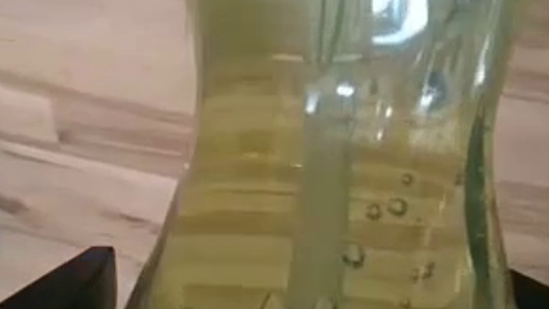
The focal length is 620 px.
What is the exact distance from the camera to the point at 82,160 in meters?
0.392

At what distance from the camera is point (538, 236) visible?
340 mm

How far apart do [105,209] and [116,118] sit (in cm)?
8.7

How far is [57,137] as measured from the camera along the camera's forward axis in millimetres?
382

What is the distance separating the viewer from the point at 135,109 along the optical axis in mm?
350

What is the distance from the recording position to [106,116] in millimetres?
361

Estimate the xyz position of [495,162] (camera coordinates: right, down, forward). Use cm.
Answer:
(10.9, 0.4, 31.6)

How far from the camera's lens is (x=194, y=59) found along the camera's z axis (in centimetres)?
31.8

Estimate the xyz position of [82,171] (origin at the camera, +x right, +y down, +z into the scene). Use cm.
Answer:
(-12.9, 1.1, 39.9)

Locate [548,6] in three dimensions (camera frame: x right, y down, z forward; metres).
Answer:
(0.111, -0.060, 0.259)

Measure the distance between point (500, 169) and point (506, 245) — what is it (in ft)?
0.185

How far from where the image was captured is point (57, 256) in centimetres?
47.4

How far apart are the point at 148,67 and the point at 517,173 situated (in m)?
0.199

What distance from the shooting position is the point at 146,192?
397mm

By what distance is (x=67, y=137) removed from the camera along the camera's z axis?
1.248 feet
